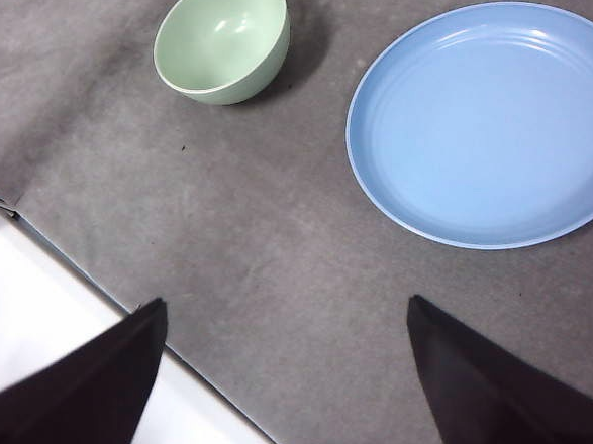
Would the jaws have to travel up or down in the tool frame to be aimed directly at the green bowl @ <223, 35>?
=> Up.
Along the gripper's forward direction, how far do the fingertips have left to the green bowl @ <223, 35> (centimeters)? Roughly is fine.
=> 40 cm.
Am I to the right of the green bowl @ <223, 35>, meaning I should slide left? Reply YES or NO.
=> YES.
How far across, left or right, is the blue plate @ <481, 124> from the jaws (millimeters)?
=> Right by 149 mm.
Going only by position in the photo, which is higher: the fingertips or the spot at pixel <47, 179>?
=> The spot at pixel <47, 179>.
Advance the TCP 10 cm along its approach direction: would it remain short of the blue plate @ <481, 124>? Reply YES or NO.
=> YES.
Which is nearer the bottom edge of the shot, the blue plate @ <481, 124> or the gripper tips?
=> The gripper tips.
